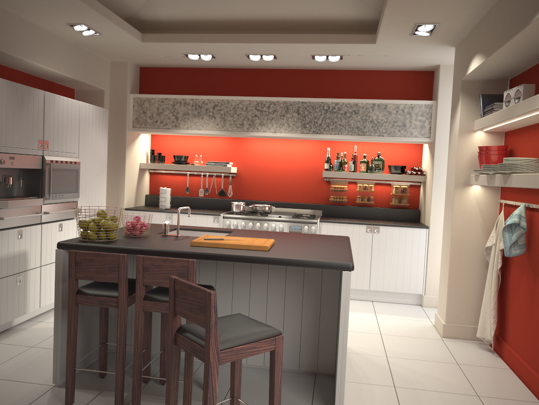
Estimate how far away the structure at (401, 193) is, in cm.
656.3
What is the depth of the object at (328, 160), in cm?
650.9
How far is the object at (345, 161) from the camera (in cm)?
656.1
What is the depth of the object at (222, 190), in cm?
700.7
